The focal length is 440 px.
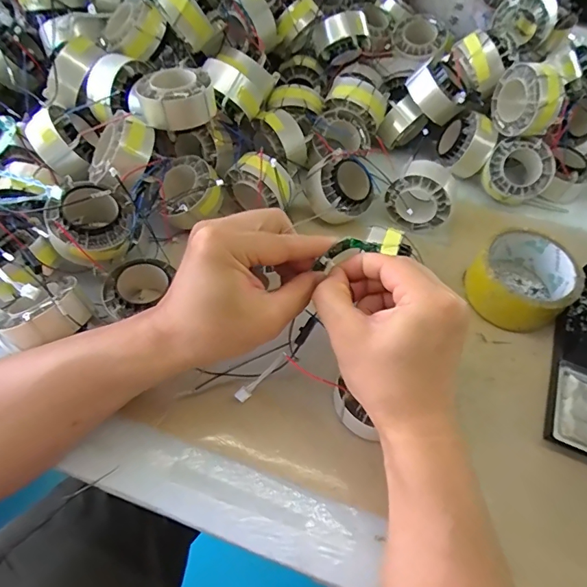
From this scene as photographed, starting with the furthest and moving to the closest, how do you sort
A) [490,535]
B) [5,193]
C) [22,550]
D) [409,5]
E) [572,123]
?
[409,5] → [572,123] → [22,550] → [5,193] → [490,535]

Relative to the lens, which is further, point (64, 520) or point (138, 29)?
point (64, 520)

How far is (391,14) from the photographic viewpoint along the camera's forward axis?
0.590 m

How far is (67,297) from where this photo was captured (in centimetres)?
33.6

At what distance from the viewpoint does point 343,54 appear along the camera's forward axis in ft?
1.714

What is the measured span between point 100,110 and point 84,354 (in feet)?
0.763

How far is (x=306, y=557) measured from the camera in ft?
0.975

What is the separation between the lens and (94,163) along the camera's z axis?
379 mm

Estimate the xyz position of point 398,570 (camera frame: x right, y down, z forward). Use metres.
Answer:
(0.061, 0.160, 0.255)

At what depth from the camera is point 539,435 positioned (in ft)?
1.146

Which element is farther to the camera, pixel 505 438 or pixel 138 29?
pixel 138 29

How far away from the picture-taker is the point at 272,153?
452mm

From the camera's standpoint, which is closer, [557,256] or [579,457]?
[579,457]

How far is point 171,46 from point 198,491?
41.1 centimetres

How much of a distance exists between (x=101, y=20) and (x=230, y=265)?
349 mm

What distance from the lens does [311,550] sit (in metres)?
0.299

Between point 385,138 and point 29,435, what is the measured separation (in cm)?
44.9

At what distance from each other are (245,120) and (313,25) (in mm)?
154

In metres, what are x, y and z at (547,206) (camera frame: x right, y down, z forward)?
(0.280, -0.096, 0.487)

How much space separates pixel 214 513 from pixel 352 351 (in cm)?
15.8

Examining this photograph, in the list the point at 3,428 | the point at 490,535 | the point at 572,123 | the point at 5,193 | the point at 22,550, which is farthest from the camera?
the point at 572,123

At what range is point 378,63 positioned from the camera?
1.770 feet

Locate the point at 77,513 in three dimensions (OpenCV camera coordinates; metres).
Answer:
(-0.226, 0.231, 0.464)
